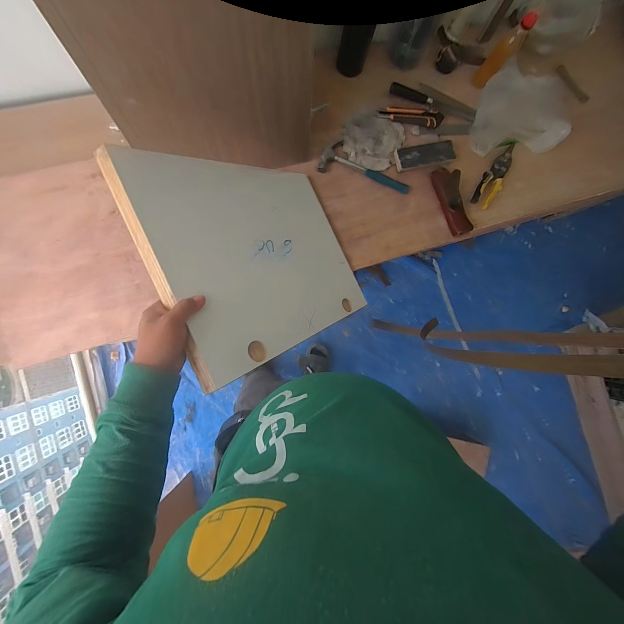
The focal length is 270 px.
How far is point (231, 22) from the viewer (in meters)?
0.438

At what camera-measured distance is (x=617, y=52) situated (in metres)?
0.915

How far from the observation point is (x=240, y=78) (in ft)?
1.683

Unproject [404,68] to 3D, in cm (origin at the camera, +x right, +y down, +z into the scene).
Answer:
(26.3, -69.6, 77.3)

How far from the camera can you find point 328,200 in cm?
74.9

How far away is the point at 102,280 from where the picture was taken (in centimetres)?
66.4

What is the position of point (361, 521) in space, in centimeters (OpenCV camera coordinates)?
(3.3, 13.8, 17.8)

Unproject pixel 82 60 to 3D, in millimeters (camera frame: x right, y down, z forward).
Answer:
(-363, -398, 428)

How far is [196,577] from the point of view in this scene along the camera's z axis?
15.9cm

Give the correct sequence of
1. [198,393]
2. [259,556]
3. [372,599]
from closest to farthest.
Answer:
[372,599] < [259,556] < [198,393]

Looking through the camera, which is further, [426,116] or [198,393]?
[198,393]

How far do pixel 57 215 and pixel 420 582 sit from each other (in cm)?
93.5

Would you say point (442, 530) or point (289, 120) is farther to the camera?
point (289, 120)

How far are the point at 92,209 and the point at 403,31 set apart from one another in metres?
0.936

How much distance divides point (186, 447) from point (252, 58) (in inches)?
56.43

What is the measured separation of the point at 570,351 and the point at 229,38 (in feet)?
6.340

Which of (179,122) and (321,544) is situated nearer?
(321,544)

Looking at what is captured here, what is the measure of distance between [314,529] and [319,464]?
5.9 cm

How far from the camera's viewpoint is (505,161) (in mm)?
810

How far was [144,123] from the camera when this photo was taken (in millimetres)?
545

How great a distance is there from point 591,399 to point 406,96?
1746 millimetres

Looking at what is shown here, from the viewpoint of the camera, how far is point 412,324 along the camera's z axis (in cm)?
143.0

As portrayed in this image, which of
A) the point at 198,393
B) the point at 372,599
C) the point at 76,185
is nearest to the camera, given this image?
the point at 372,599
